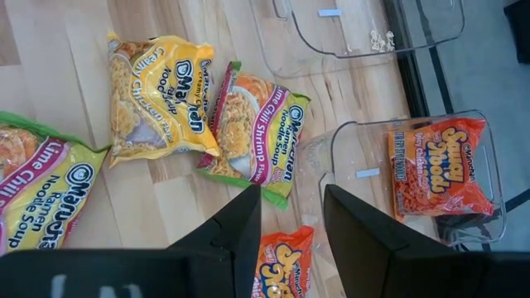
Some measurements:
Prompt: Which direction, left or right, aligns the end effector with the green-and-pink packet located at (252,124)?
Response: To center on the green-and-pink packet located at (252,124), the arm must translate left.

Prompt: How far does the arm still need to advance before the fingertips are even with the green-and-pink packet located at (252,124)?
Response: Ignoring sideways offset, the green-and-pink packet located at (252,124) is ahead of the fingertips along the gripper's pointing direction by 7.8 inches.

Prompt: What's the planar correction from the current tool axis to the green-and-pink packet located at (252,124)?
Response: The sideways and vertical offset from the gripper's axis to the green-and-pink packet located at (252,124) is 1.2 inches left and 0.9 inches down.

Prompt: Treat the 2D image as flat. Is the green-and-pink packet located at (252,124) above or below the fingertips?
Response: In the 2D image, the green-and-pink packet located at (252,124) is above the fingertips.

